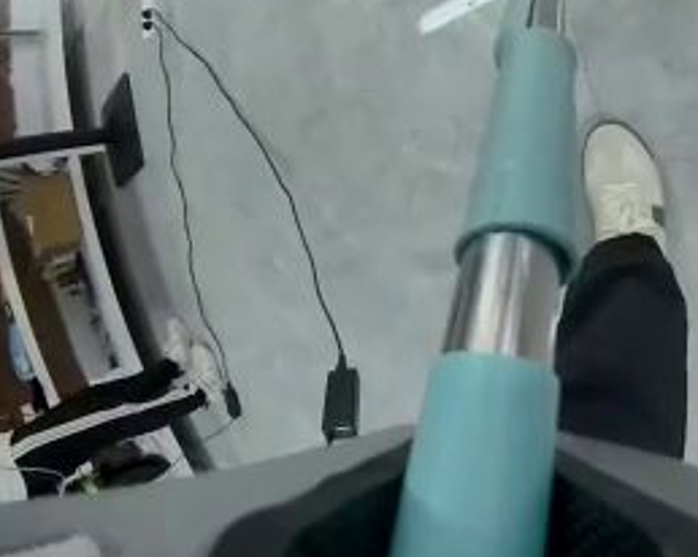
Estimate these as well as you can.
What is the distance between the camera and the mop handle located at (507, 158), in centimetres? 9.1 centimetres
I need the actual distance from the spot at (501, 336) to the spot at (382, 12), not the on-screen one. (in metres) 0.723 metres
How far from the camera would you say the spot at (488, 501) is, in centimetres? 7.8 centimetres
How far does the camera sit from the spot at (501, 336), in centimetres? 8.2 centimetres
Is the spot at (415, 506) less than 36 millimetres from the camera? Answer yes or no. no
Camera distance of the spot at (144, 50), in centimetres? 132.5 centimetres
